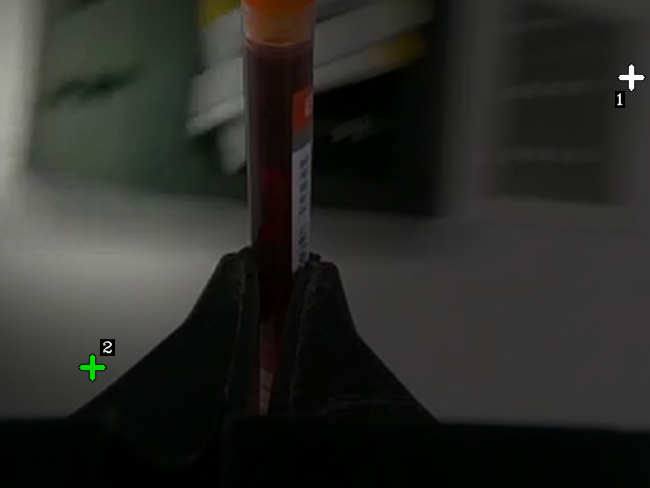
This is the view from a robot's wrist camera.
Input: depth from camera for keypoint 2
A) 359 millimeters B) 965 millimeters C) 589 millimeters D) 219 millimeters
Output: A
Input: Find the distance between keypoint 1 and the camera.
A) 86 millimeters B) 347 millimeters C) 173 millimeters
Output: B
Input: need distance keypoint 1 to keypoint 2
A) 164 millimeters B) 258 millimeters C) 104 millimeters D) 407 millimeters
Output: B
